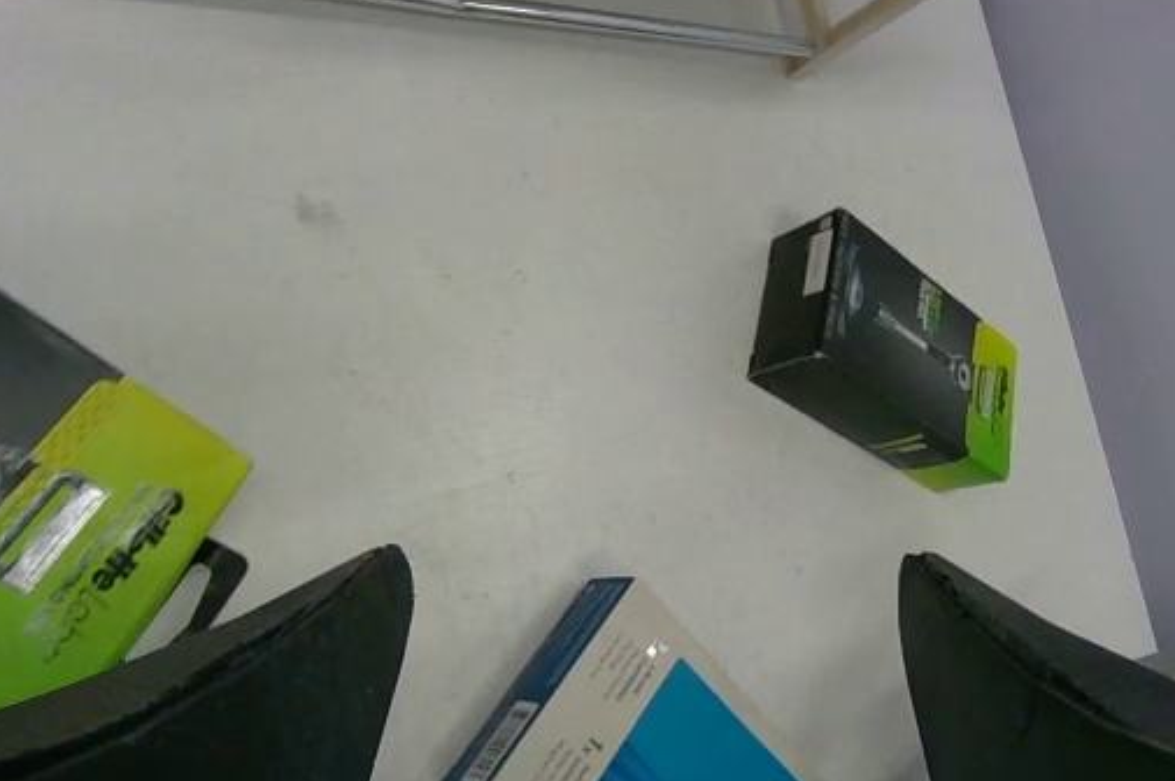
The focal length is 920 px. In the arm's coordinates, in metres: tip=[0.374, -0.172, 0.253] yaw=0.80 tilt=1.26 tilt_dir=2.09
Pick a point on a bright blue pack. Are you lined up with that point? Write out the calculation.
Bright blue pack: pixel (624, 765)
Spot straight below the gripper: (249, 638)
Error right in the image ≈ 0.144 m
Error up in the image ≈ -0.045 m
Image right, in the arm's axes = (cos(yaw), sin(yaw)) = (cos(0.80), sin(0.80)) = (0.697, 0.717)
Image up, in the arm's axes = (-sin(yaw), cos(yaw)) = (-0.717, 0.697)
Move = error right × image right + error up × image up = 0.144 × (0.697, 0.717) + (-0.045) × (-0.717, 0.697) = (0.133, 0.072) m
Goal = tip + move = (0.374, -0.172) + (0.133, 0.072) = (0.507, -0.100) m
Distance to move = √(0.133² + 0.072²) = 0.151 m
Lined up (within 0.02 m)? 0.151 ≥ 0.02, so no
